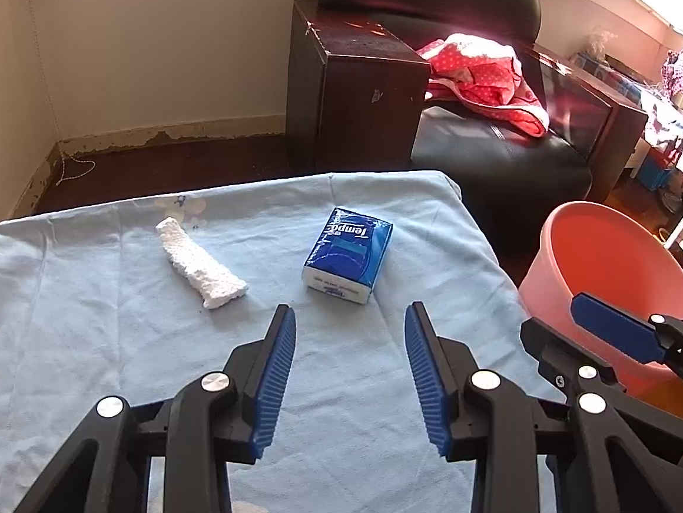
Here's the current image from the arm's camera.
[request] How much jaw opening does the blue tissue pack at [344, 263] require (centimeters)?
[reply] 5.2
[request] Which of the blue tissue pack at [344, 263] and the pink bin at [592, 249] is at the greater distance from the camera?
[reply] pink bin
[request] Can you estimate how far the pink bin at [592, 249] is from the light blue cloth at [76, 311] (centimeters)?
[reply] 54.0
